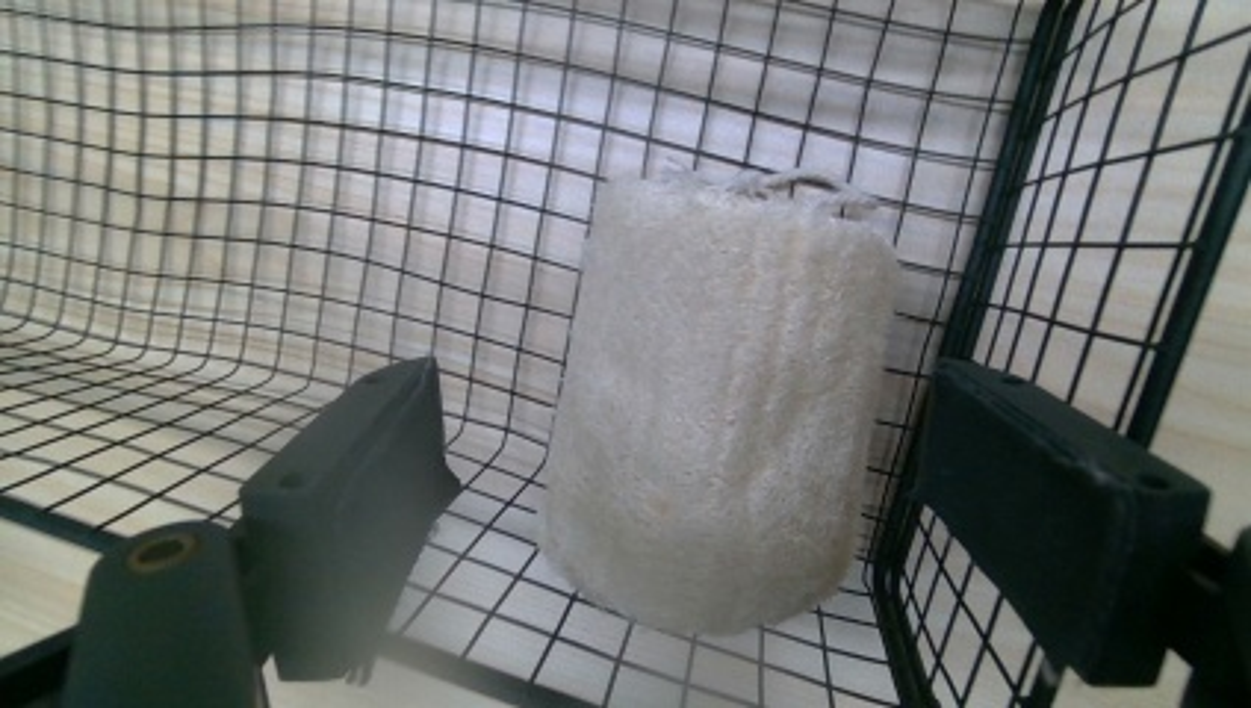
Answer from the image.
I'm wondering whether the fuzzy cream cylinder at (x=724, y=399) is less wide than 10 centimetres.
=> Yes.
